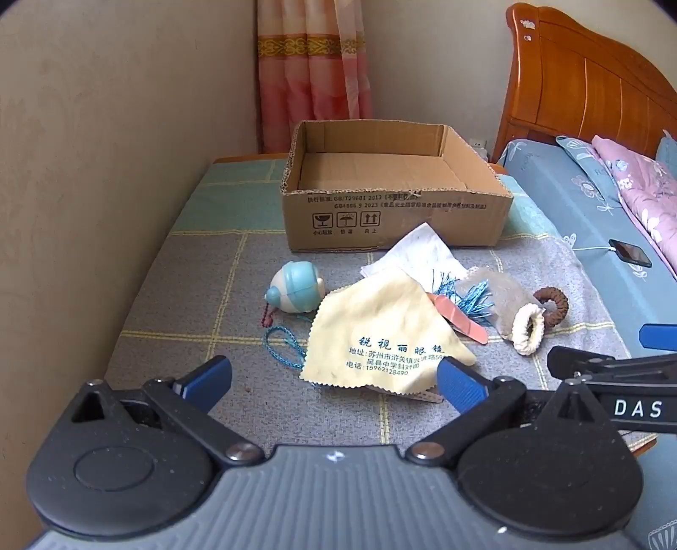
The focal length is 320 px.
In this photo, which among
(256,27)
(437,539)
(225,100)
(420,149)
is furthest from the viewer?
(256,27)

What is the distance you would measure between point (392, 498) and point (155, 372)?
0.264m

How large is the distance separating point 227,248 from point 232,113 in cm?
43.2

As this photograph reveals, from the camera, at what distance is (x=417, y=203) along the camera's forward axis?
0.992 feet

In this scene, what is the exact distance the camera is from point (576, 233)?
0.675 meters

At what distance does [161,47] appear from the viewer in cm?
28.7

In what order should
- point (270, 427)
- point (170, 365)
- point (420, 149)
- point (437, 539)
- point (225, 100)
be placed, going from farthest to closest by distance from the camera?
point (225, 100)
point (420, 149)
point (170, 365)
point (270, 427)
point (437, 539)

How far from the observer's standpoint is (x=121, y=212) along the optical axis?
0.288 metres

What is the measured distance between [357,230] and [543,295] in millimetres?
207

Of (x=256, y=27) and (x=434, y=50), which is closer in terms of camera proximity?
(x=256, y=27)

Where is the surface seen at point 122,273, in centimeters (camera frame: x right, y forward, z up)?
(-23.8, 29.7, 1.2)

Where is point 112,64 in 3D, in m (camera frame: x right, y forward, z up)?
(-0.237, 0.208, 0.234)

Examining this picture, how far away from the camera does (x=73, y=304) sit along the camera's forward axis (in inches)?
8.54

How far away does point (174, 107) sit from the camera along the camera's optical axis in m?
0.364

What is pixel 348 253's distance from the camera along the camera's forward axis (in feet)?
1.135

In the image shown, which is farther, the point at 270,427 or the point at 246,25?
the point at 246,25

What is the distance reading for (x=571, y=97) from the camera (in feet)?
2.750

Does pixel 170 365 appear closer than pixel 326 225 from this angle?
Yes

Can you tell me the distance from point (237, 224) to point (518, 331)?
1.117ft

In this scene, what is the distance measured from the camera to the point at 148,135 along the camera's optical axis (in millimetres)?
318

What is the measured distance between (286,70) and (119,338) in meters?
0.786

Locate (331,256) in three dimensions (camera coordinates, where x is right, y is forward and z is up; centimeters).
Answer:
(-0.3, 34.3, 3.1)

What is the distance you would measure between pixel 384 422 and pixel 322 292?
11.9 cm
